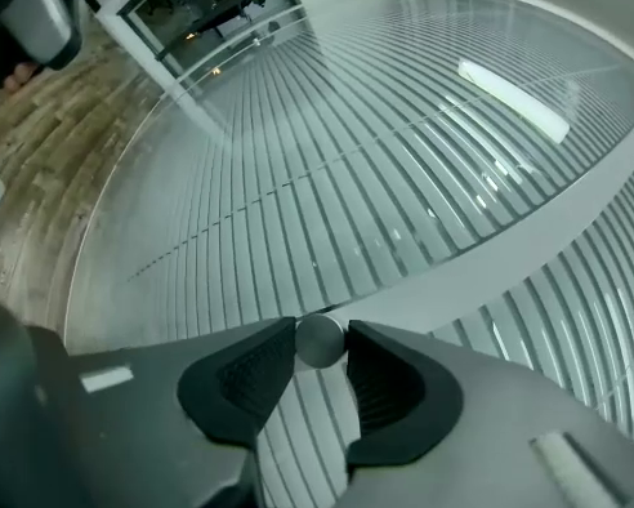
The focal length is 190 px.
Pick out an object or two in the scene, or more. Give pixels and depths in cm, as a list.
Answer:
- small smooth knob (321, 342): 10.6 cm

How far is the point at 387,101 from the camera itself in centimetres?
20.7

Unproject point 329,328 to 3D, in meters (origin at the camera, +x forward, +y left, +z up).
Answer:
(0.106, -0.007, -0.041)

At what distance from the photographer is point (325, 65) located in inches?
11.90

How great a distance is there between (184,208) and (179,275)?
0.122 meters

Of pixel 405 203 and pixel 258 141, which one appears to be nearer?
pixel 405 203

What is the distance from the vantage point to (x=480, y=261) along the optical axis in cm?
9.9

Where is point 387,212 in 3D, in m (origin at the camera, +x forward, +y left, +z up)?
(0.164, -0.063, 0.037)

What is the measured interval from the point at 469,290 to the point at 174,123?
34.87 inches

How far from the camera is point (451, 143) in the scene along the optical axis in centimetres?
15.6

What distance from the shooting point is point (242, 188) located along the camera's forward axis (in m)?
0.250

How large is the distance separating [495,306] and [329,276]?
131mm

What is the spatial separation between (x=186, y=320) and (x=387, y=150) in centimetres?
30.9

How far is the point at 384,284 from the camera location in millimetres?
146

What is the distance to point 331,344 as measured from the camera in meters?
0.105

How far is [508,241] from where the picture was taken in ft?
0.307

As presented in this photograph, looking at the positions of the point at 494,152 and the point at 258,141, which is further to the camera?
the point at 258,141

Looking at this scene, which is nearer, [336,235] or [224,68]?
[336,235]
